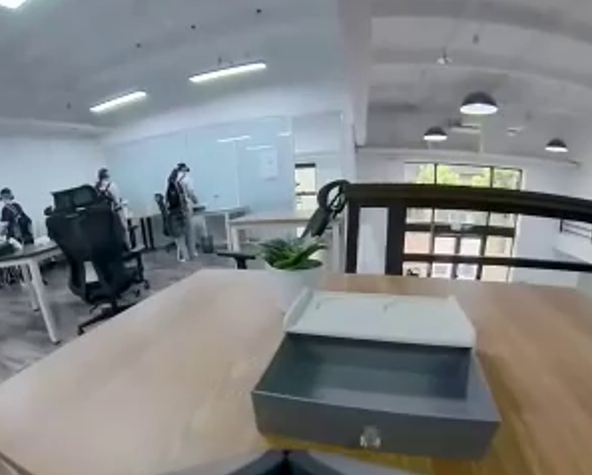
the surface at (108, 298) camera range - 7 ft
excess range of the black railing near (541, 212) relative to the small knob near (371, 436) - 2 ft
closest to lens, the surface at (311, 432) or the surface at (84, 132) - The surface at (311, 432)
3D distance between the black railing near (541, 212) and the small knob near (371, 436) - 3 ft
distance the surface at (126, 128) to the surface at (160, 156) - 3 ft
